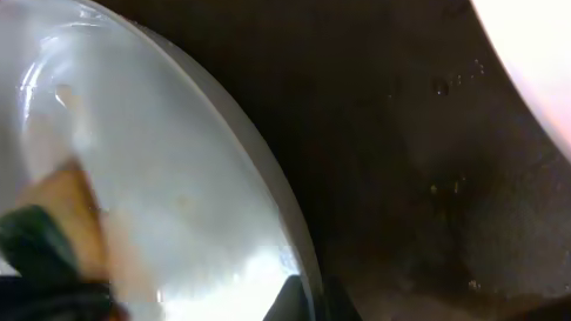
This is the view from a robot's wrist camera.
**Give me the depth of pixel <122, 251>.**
Somewhere near 16.5 cm.

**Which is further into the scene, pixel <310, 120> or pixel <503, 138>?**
Pixel <310, 120> is further away.

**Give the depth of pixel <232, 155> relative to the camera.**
The depth is 11.4 cm.

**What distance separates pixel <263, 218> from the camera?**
Somewhere near 11.5 cm.

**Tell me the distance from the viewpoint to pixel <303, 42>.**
Approximately 9.6 cm.

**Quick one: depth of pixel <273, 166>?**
Approximately 10.5 cm.

